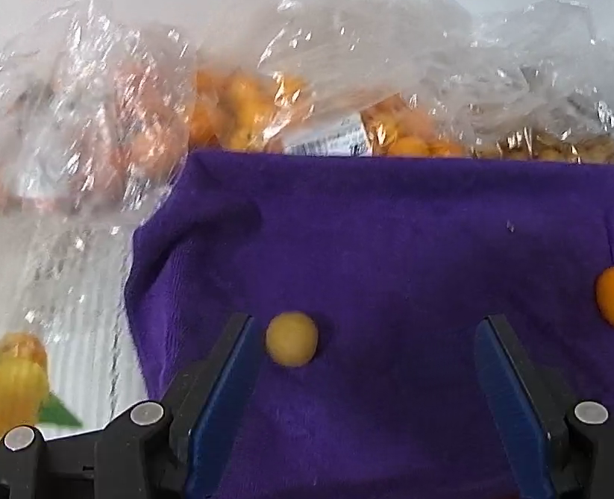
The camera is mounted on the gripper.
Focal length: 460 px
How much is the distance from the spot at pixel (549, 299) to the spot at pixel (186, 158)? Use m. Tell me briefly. About 0.245 m.
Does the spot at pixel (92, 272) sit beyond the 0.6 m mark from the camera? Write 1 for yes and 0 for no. 0
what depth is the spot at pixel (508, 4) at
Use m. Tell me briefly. About 0.318 m from the camera.
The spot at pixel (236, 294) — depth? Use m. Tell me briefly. Close to 0.250 m.
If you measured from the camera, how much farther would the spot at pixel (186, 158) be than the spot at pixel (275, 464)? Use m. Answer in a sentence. The gap is 0.074 m.
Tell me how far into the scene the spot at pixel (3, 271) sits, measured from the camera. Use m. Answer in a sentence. I'd estimate 0.253 m.
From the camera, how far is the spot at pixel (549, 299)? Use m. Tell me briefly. About 0.263 m.
